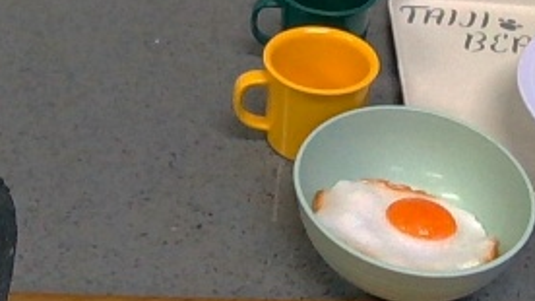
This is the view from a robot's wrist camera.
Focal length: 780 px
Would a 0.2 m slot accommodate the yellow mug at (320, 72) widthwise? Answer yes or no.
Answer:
yes
